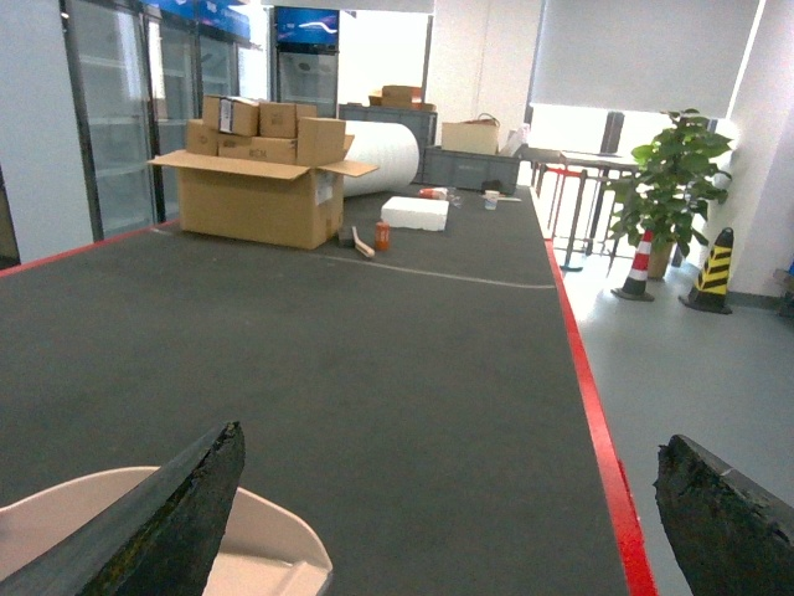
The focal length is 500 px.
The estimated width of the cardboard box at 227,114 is 10.1 centimeters.
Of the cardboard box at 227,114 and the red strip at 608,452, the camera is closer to the red strip.
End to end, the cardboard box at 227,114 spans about 16.3 centimeters.
